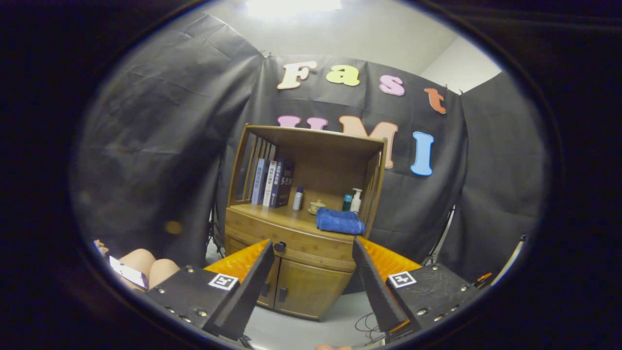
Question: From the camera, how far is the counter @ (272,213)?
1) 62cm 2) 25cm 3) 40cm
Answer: 1

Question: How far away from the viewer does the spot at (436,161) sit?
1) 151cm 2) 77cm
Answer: 2

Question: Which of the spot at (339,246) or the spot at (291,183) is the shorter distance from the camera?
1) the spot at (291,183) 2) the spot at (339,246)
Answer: 2

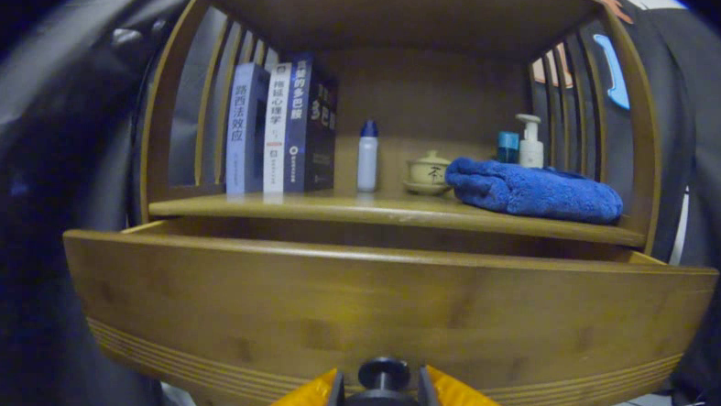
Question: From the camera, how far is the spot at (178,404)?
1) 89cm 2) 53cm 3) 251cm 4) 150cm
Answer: 2

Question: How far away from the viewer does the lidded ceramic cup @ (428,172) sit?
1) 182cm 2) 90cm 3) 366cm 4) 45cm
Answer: 4

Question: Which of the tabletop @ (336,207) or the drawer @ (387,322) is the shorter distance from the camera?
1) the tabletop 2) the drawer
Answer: 2

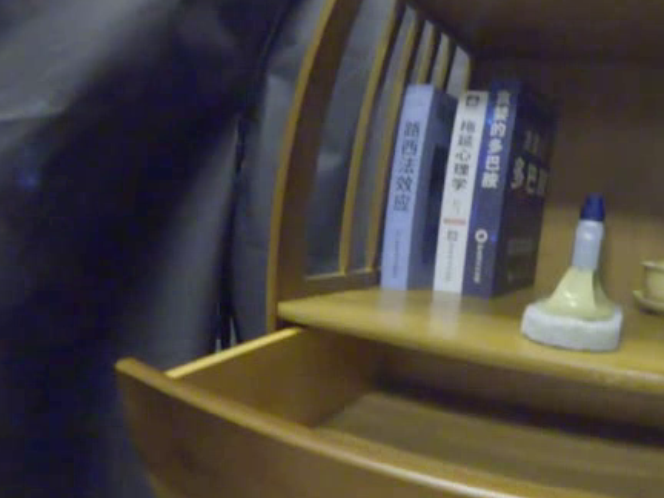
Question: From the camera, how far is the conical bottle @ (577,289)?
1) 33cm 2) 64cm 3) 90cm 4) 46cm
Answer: 1

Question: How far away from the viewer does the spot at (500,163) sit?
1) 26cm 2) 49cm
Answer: 2

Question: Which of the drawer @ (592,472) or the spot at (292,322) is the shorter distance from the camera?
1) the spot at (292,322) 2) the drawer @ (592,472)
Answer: 2

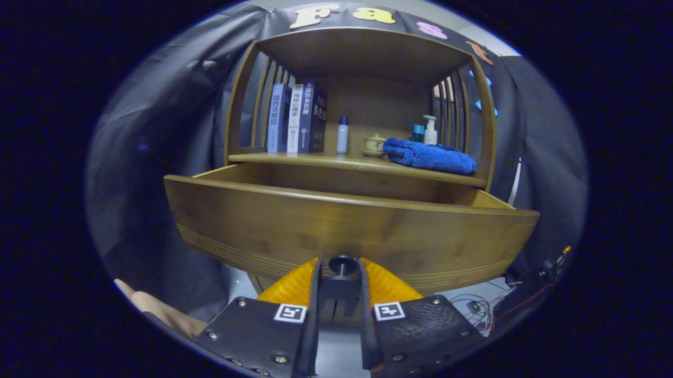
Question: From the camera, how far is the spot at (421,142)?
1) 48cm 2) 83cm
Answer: 1

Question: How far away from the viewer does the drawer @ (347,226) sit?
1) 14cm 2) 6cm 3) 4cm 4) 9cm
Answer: 1

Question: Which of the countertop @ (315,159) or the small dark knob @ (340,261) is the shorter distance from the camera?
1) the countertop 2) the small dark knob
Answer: 2

